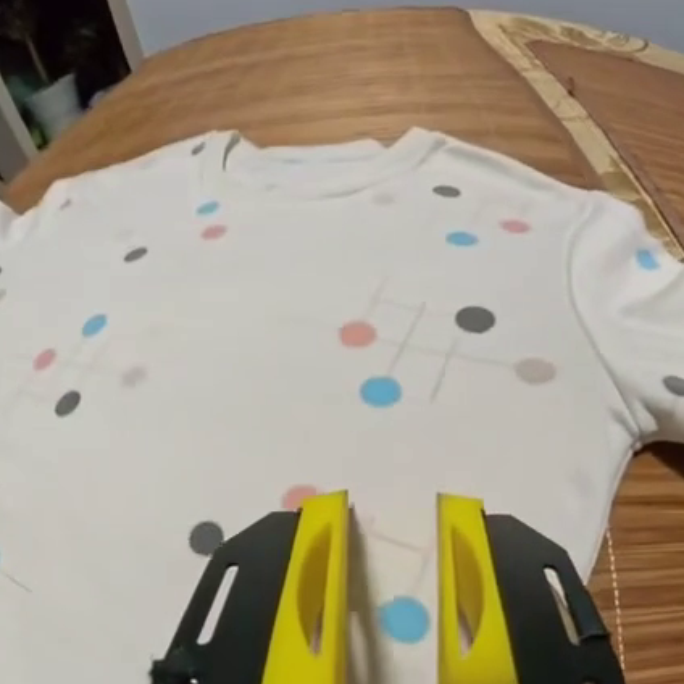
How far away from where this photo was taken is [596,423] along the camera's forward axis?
0.682 ft

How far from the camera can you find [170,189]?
481 millimetres

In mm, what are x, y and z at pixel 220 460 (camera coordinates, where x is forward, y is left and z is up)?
(239, 67, -61)

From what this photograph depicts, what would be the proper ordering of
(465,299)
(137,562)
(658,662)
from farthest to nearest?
(465,299) → (137,562) → (658,662)

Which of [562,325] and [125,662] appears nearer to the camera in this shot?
[125,662]

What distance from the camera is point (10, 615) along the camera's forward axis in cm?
19.5

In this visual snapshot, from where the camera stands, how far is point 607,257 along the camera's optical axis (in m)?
0.30

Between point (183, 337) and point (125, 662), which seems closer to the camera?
point (125, 662)

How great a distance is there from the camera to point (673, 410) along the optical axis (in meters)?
0.19

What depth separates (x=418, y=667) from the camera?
0.495ft

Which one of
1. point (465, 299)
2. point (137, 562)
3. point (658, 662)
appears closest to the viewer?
point (658, 662)

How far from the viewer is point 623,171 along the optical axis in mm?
427

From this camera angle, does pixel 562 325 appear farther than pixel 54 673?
Yes

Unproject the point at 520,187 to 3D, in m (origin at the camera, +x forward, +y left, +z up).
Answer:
(0.386, -0.148, 0.144)

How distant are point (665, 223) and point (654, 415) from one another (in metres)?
0.26

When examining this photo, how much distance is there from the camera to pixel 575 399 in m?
0.22

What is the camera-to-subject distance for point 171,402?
0.27 metres

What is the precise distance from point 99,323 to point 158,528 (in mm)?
198

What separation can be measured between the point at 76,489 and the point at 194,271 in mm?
188

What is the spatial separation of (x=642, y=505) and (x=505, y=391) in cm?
9.6

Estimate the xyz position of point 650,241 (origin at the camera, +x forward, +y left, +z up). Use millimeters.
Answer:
(312, -231, 98)

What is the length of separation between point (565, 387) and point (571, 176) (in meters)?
0.28

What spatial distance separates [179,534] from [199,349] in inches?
5.04
